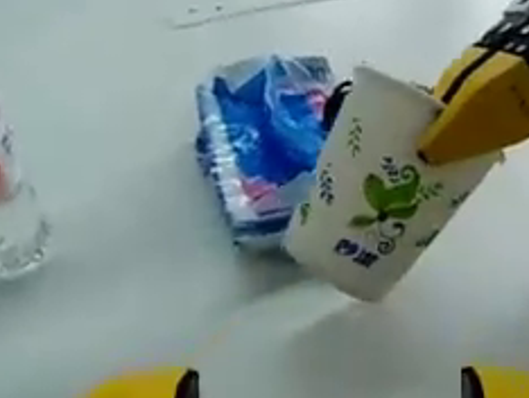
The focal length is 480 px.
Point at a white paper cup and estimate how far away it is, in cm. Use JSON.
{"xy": [371, 220], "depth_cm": 18.1}
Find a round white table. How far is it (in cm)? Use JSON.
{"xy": [161, 349], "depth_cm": 22.3}
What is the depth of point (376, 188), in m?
0.18
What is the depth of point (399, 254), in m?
0.19
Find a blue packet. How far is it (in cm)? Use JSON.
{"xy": [258, 134], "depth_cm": 31.6}
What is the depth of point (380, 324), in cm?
24.4
